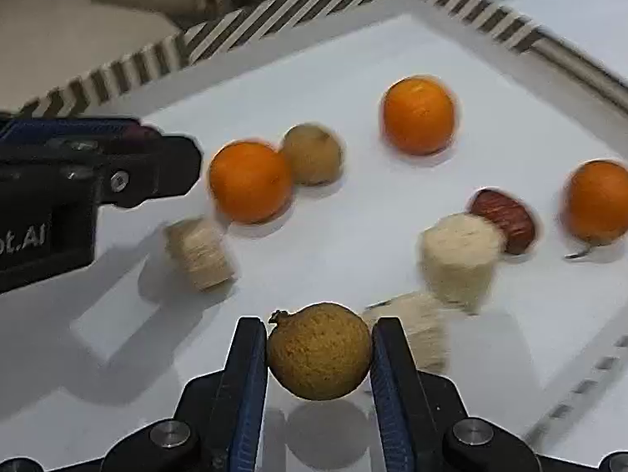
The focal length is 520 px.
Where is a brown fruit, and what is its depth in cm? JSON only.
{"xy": [492, 205], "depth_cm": 18.1}
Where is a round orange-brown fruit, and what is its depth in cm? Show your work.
Pixel: (246, 175)
Endpoints: (250, 140), (250, 223)
Apparent size = 223 - 140 = 83 px
Real size ≈ 3.1 cm
Distance = focal length × real size / apparent size = 520 × 3.1 / 83 = 19.4 cm
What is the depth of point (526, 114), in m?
0.235
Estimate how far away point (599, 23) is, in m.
0.304
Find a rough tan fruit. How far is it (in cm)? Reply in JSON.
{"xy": [320, 348], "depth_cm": 10.9}
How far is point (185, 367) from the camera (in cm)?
16.3
